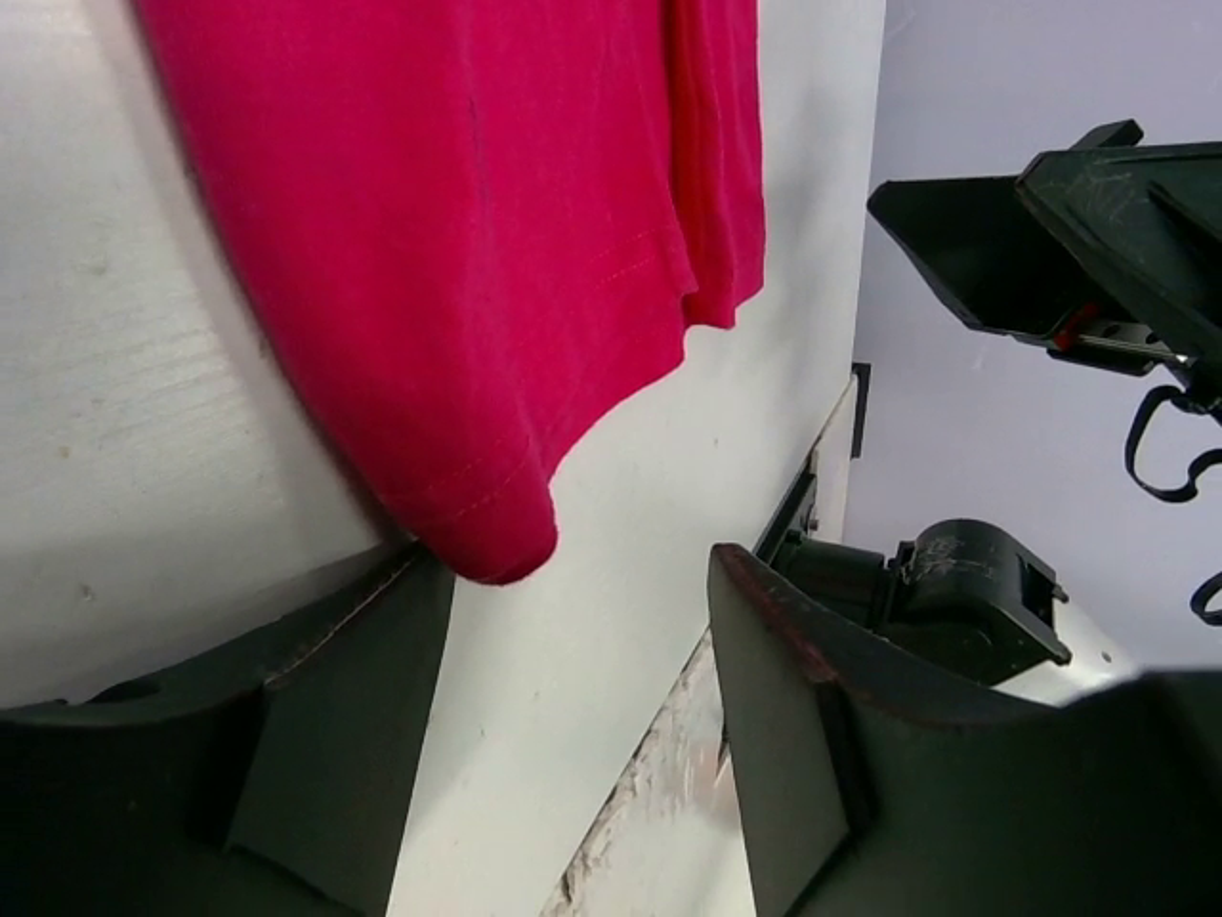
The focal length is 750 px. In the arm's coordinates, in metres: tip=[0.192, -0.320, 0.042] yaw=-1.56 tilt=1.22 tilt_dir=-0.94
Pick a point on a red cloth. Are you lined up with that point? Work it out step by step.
Red cloth: at (482, 205)
Going straight down, the gripper lands at: (461, 533)
Error right in the image: about -0.011 m (measured in the arm's xy plane; from this camera angle, the point appears right of the landing spot)
Error up in the image: about 0.066 m
Image right, in the arm's axes = (cos(yaw), sin(yaw)) = (cos(-1.56), sin(-1.56)) = (0.011, -1.000)
Image up, in the arm's axes = (-sin(yaw), cos(yaw)) = (1.000, 0.011)
Move = error right * image right + error up * image up = -0.011 * (0.011, -1.000) + 0.066 * (1.000, 0.011) = (0.066, 0.012) m
Goal = tip + move = (0.192, -0.320) + (0.066, 0.012) = (0.258, -0.308) m
Length of the move = sqrt(0.066^2 + 0.012^2) = 0.067 m
Lined up (within 0.02 m)? 0.067 >= 0.02, so no
